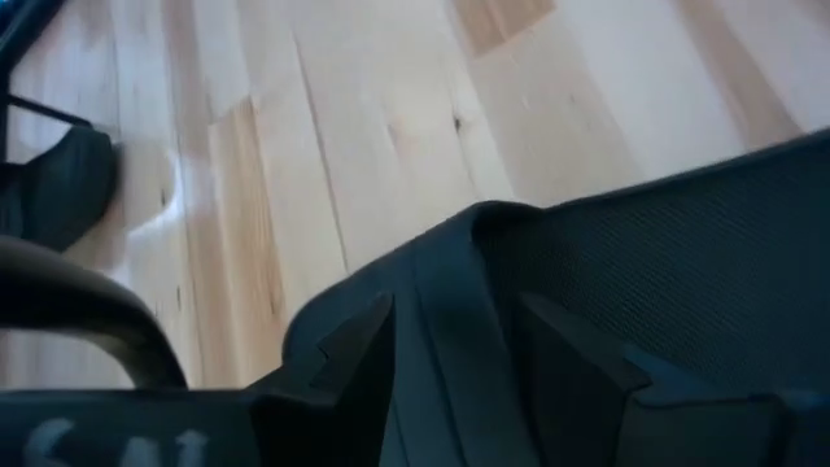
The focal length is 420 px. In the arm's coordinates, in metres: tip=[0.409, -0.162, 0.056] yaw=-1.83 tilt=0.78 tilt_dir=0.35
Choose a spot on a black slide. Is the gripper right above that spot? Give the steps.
Black slide: at (681, 260)
Where the gripper would land: (456, 311)
Offset right in the image ≈ 0.054 m
Offset up in the image ≈ 0.014 m
Image right, in the arm's axes = (cos(yaw), sin(yaw)) = (cos(-1.83), sin(-1.83)) = (-0.256, -0.967)
Image up, in the arm's axes = (-sin(yaw), cos(yaw)) = (0.967, -0.256)
Move = offset right · image right + offset up · image up = 0.054 · (-0.256, -0.967) + 0.014 · (0.967, -0.256) = (0.000, -0.056) m
Target = tip + move = (0.409, -0.162) + (0.000, -0.056) = (0.409, -0.218) m
Distance to move = √(0.000² + (-0.056)²) = 0.056 m
Lined up (within 0.02 m)? 0.056 ≥ 0.02, so no
